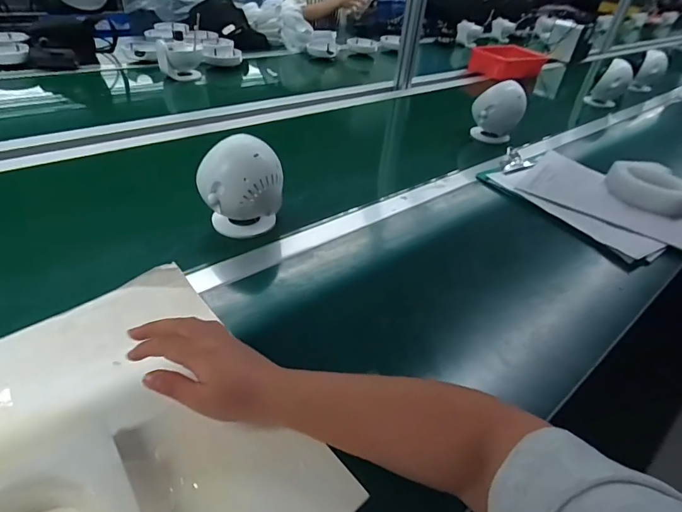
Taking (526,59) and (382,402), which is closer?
(382,402)

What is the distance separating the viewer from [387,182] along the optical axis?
4.776ft

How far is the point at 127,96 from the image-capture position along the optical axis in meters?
1.256

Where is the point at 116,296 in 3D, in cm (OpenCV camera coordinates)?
(-25.6, 4.6, 46.2)

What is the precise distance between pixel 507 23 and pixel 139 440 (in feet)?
7.858

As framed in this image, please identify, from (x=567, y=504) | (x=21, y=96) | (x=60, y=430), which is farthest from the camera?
(x=21, y=96)

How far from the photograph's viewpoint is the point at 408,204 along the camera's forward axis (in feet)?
2.235

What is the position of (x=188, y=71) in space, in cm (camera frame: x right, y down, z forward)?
(-42.1, -50.9, 112.0)

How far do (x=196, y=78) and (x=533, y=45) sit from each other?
2.035 m

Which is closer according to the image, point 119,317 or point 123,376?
point 123,376

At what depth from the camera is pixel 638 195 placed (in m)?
0.746

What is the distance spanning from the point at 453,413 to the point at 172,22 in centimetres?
166.0

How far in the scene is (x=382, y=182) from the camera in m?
1.447

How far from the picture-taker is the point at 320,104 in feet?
3.934

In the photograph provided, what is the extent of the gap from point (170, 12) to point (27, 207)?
101.4 centimetres

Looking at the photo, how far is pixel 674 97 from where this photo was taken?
5.063ft

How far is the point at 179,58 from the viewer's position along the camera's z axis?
1083 millimetres

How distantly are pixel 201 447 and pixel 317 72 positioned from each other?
1481mm

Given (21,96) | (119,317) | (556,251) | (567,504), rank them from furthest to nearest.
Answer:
(21,96) > (556,251) > (119,317) > (567,504)

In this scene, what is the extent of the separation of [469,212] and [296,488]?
50.1 centimetres

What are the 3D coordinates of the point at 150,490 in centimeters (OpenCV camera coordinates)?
(-14.8, 18.2, 31.4)

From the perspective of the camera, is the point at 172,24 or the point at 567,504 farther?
the point at 172,24

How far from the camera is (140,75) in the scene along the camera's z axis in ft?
3.981
